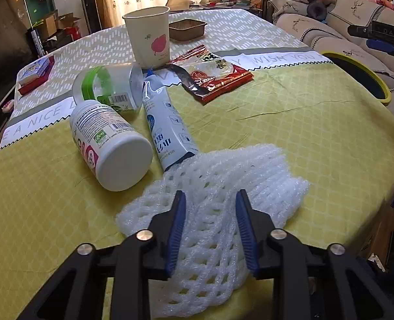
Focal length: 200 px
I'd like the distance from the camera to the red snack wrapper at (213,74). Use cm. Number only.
22.9

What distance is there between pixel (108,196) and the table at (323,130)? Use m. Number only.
0.216

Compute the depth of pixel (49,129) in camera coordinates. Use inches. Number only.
7.9

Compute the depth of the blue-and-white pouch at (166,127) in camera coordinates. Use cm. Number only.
15.9

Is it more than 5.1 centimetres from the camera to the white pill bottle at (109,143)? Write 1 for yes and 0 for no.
1

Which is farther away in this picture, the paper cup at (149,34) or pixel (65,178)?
paper cup at (149,34)

